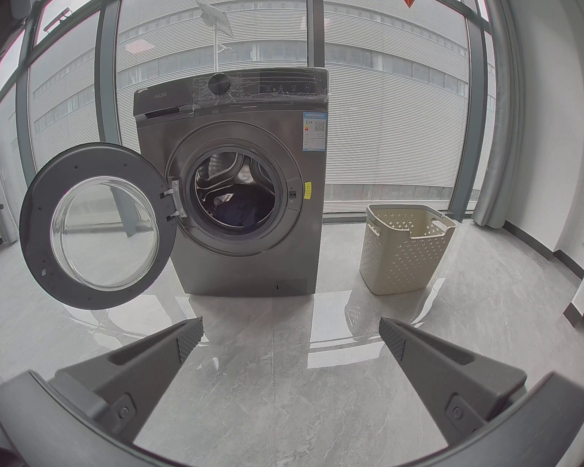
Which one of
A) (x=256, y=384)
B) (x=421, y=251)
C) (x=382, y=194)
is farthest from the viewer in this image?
(x=382, y=194)

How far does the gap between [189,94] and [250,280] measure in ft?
2.22

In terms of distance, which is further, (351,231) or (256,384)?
(351,231)

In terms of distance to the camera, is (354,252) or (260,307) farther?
(354,252)

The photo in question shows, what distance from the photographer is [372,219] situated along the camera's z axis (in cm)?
74.3

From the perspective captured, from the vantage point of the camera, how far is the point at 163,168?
0.51 meters

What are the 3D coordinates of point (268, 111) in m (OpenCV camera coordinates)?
(-0.063, -0.326, 0.450)

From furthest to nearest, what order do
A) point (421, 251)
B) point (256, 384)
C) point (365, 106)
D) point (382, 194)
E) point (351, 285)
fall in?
point (382, 194), point (365, 106), point (351, 285), point (421, 251), point (256, 384)

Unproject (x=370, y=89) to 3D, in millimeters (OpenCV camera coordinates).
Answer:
(536, -960, 1022)

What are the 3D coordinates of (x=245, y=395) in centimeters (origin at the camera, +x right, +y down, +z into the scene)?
(-13.6, 48.9, 45.6)

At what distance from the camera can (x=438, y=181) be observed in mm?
1440

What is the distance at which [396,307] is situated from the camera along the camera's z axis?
739 mm

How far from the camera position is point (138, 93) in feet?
1.23

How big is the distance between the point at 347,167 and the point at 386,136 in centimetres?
38.3

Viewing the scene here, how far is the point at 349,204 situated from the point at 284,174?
1035 millimetres

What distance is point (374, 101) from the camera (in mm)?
1066

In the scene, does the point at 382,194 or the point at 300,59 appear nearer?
the point at 300,59

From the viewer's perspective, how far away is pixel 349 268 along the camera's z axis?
3.231ft

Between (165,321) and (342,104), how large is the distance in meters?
1.54

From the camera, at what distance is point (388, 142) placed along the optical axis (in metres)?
1.23

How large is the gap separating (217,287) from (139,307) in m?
0.41

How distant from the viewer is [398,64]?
91.9cm

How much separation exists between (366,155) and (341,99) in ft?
1.41
